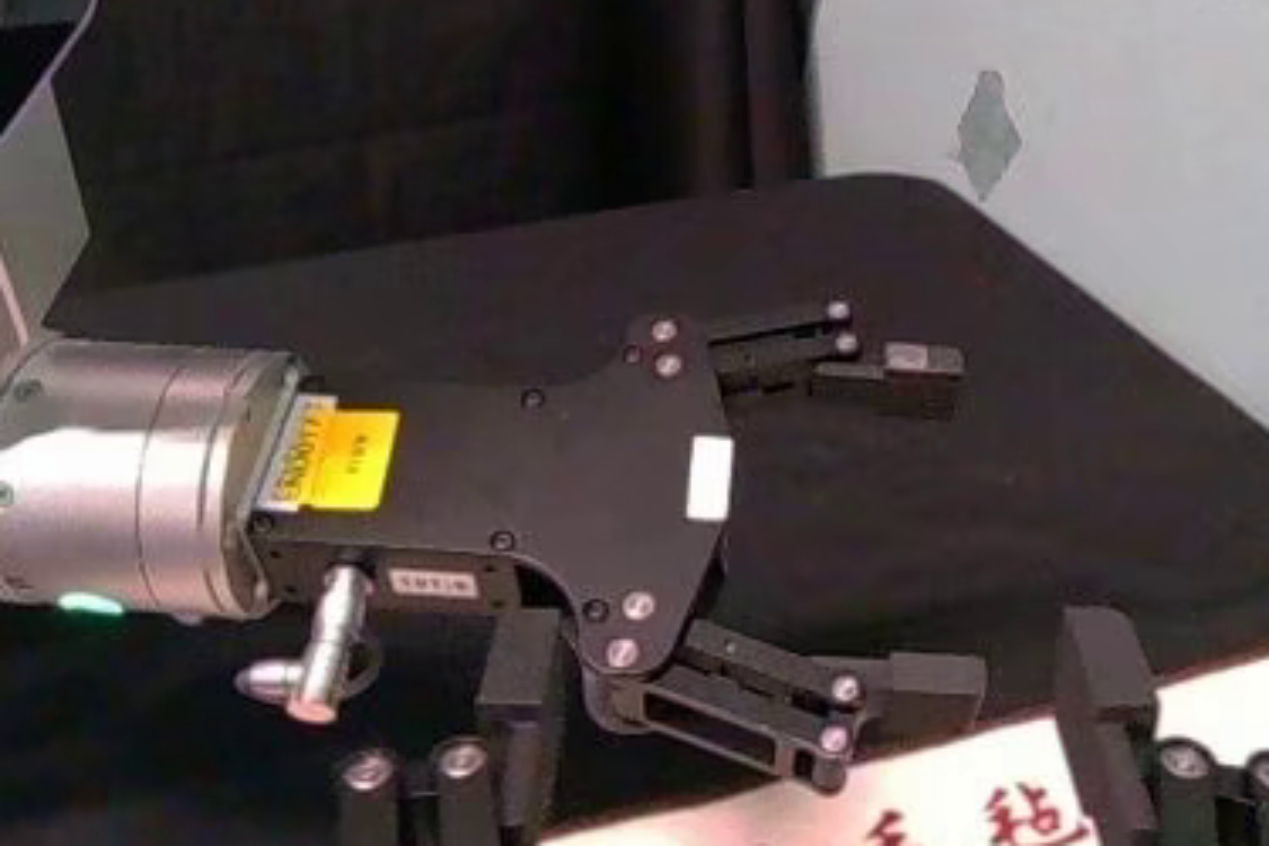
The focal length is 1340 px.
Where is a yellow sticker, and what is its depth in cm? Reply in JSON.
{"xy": [333, 468], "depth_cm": 26.9}
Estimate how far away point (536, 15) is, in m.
0.860
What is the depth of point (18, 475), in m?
0.253
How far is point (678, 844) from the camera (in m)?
0.348
